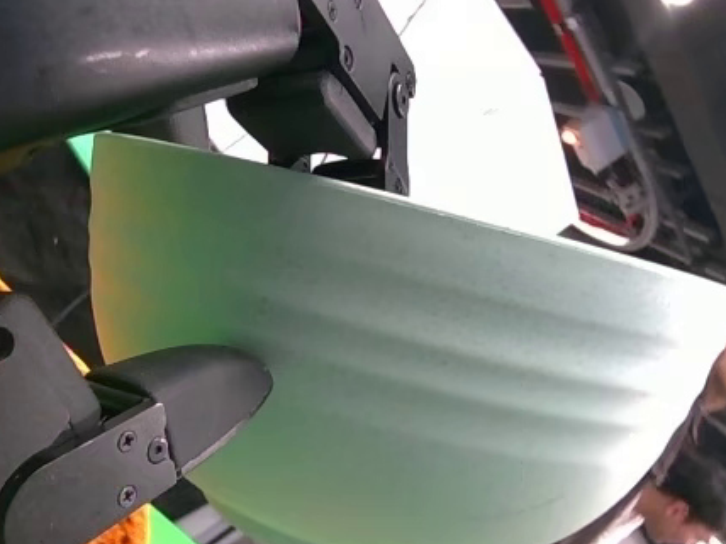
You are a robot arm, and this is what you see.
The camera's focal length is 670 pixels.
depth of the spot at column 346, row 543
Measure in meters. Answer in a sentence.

The spot at column 346, row 543 sits about 0.17 m away.

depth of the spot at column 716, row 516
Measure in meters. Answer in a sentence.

The spot at column 716, row 516 sits about 1.67 m away.

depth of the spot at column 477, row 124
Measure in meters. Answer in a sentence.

The spot at column 477, row 124 sits about 2.03 m away.

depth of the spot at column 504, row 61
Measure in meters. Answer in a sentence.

The spot at column 504, row 61 sits about 1.97 m away.

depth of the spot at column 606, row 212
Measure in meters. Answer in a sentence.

The spot at column 606, row 212 sits about 5.05 m away.

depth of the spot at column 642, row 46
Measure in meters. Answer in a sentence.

The spot at column 642, row 46 sits about 3.62 m away.

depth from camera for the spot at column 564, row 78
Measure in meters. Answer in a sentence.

The spot at column 564, row 78 sits about 4.55 m away.

